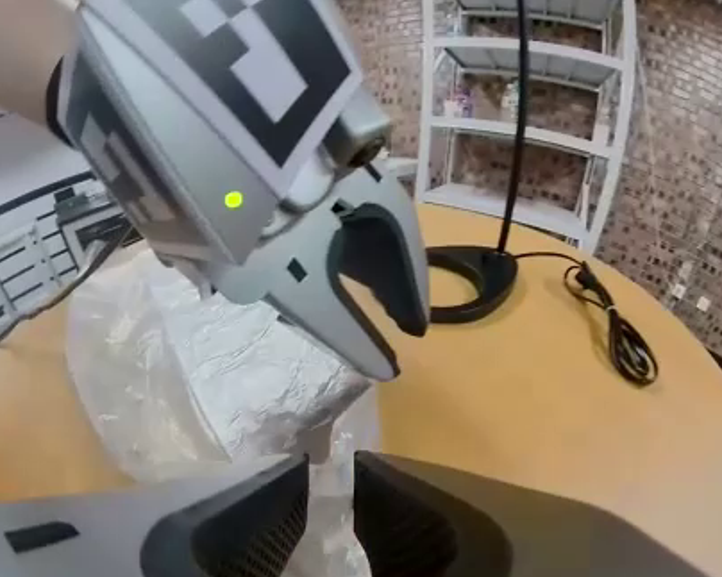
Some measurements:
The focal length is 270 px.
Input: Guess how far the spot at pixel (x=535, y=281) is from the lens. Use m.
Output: 0.329 meters.
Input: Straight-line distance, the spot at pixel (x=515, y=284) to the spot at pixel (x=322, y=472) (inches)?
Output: 12.0 inches.
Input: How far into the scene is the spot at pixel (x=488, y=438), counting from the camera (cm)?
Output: 14.5 centimeters.
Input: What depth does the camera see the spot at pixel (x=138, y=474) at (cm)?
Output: 10.5 centimeters.
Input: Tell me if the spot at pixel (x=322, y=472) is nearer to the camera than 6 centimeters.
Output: No.
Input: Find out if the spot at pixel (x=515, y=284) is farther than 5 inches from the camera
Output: Yes.
